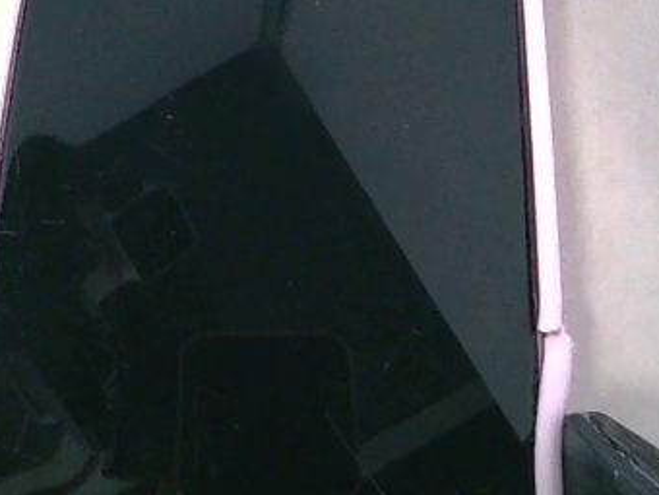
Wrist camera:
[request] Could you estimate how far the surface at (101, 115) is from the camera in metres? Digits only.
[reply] 0.096
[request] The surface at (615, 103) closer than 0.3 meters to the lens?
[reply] yes
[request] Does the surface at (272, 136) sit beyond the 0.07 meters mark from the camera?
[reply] yes
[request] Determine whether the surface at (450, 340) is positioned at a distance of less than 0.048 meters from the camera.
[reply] no
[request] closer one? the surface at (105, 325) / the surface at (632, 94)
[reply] surface at (105, 325)
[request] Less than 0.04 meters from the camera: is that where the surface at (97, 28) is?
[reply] no
